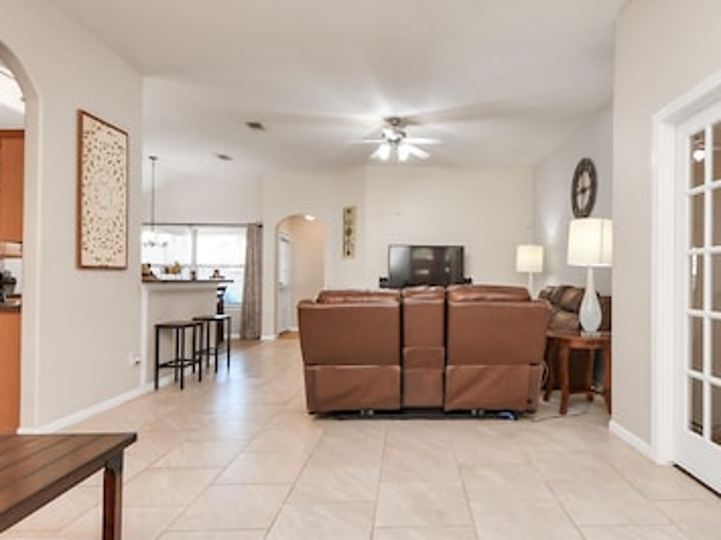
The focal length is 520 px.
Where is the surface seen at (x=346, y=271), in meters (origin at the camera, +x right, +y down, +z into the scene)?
(-0.16, 0.02, 8.44)

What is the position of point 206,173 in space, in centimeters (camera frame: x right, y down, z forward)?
(-248, -160, 913)

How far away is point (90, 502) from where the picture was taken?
2.45 m

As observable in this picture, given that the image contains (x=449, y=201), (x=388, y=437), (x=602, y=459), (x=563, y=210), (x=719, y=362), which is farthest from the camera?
(x=449, y=201)

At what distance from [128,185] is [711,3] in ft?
13.9

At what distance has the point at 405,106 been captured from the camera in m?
5.38

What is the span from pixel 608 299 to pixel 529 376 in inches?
50.2

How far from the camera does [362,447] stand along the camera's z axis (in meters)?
3.11

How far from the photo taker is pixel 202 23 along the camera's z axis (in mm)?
3814

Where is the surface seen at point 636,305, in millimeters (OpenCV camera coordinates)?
(1622, 207, 2858)

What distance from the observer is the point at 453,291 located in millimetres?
3570

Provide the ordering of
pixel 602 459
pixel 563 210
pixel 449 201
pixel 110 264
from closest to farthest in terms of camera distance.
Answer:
pixel 602 459, pixel 110 264, pixel 563 210, pixel 449 201

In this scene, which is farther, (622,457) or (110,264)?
(110,264)

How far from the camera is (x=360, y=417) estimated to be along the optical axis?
3.82 metres

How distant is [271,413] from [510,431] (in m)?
1.78

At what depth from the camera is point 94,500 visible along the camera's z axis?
2.47m

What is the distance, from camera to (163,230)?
9.71 meters

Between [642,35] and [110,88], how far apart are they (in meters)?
3.83

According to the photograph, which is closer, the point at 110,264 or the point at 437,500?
the point at 437,500

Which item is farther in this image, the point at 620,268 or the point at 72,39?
the point at 72,39

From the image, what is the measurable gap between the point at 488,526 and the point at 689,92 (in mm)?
2185

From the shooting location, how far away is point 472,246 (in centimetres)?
813

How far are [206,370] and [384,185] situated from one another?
386cm
